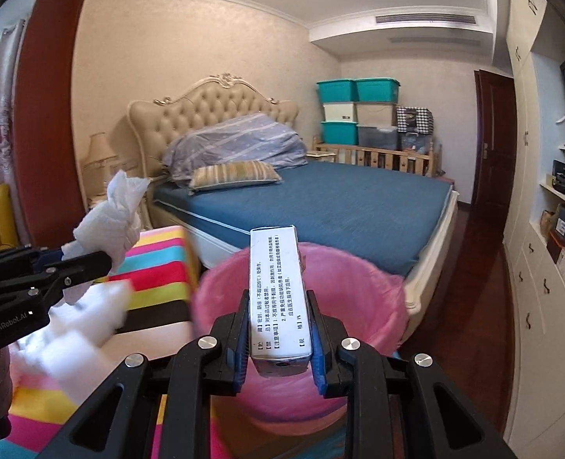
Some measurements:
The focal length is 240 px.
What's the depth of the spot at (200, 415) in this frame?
~4.5 centimetres.

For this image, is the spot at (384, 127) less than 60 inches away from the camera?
Nope.

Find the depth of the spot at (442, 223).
~108.1 centimetres.

